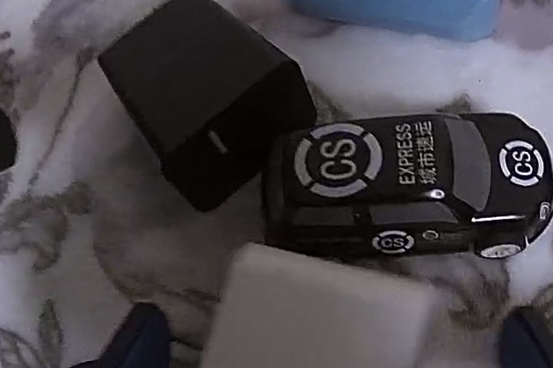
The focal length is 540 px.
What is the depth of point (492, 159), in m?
0.12
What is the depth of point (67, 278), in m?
0.15
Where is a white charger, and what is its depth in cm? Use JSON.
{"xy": [312, 352], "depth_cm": 10.1}
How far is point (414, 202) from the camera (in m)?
0.11
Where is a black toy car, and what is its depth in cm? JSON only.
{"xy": [425, 182], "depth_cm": 11.4}
